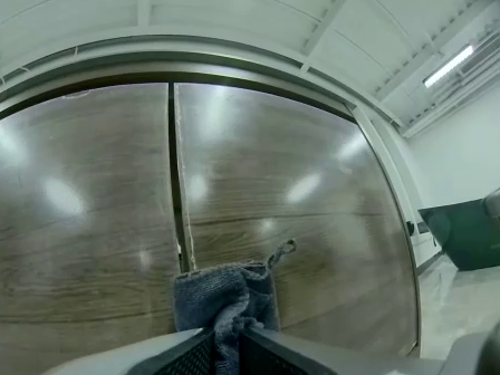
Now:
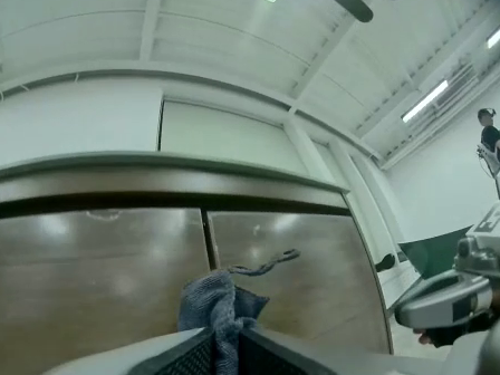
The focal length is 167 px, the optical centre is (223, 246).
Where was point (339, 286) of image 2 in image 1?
[346, 175]
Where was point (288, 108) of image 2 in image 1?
[300, 66]
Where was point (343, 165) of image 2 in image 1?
[362, 127]
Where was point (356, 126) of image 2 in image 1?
[375, 88]
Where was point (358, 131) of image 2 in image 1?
[378, 93]
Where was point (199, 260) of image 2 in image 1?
[159, 115]
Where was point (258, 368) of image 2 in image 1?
on the gripper
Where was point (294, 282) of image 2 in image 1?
[279, 148]
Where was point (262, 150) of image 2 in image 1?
hidden
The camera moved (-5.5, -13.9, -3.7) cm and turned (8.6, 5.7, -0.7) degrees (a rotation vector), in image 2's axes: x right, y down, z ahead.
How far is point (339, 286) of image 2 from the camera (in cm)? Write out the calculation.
Match in image 1: (346, 175)
Lens distortion: too large to triangulate
Estimated depth ~ 26.1 cm
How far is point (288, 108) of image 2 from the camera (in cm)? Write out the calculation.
Match in image 1: (300, 66)
Lens distortion: too large to triangulate
Estimated depth ~ 182.2 cm
